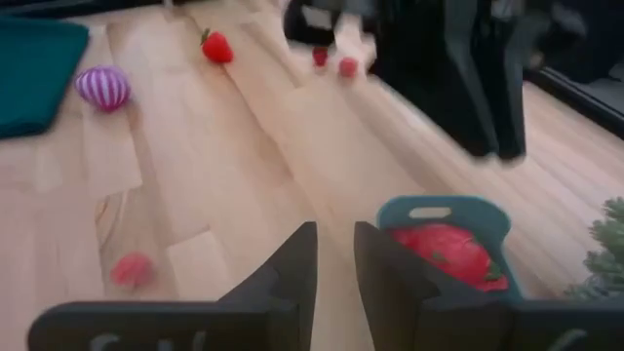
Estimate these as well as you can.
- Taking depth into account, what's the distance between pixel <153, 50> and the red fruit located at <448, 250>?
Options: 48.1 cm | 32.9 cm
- 48.1 cm
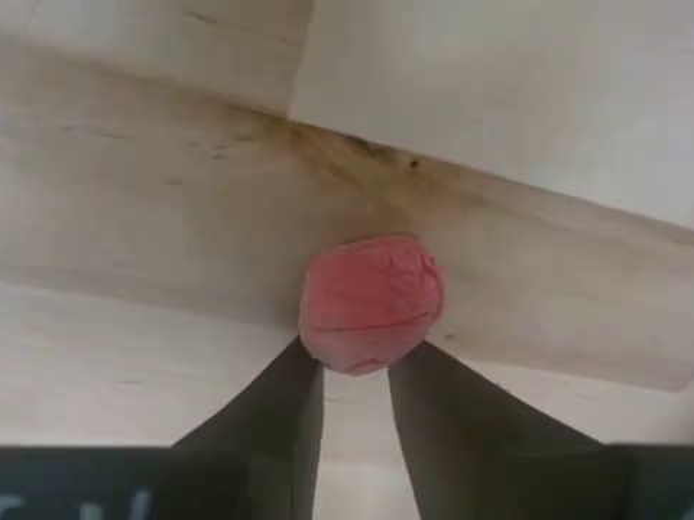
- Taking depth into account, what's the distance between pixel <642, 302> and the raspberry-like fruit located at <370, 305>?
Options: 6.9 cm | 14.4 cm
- 6.9 cm
